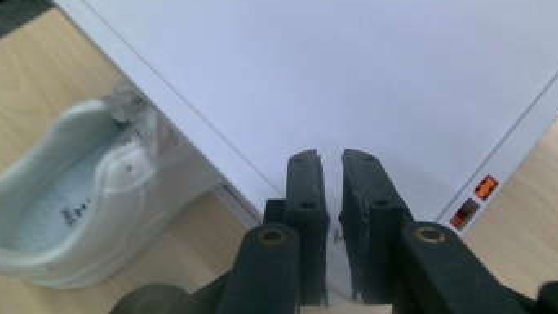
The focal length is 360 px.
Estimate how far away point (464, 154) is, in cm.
13.6
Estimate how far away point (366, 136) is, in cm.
13.7
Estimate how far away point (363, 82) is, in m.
0.148
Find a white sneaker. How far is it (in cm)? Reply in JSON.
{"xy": [56, 223], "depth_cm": 25.2}
